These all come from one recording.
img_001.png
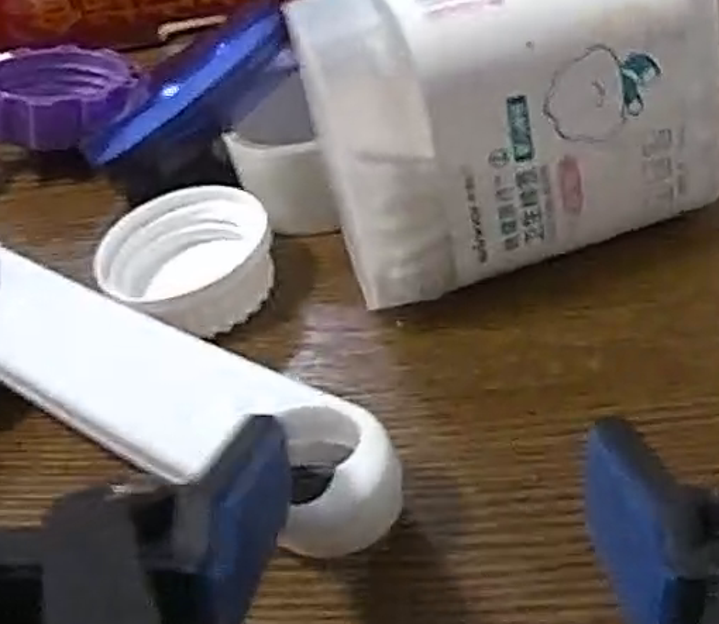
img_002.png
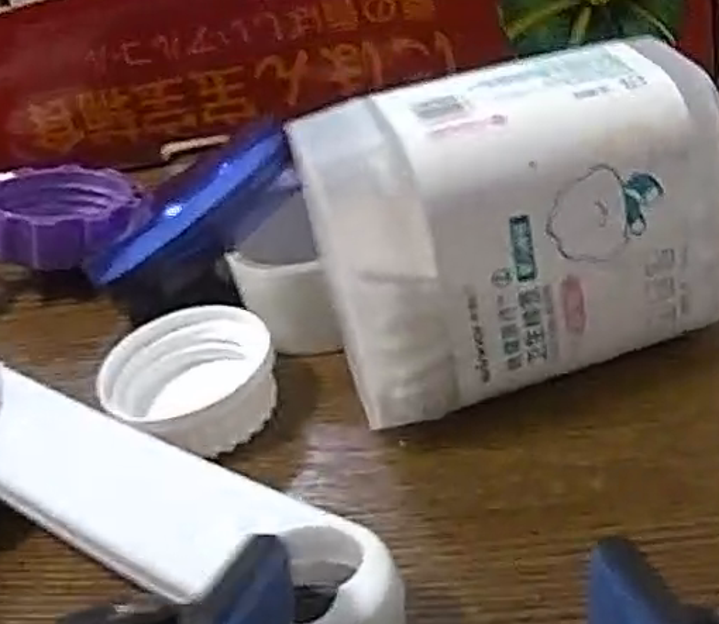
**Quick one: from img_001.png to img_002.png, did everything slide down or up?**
down

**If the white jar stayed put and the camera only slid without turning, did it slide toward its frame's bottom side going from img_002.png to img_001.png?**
yes

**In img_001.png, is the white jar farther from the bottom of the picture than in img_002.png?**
yes

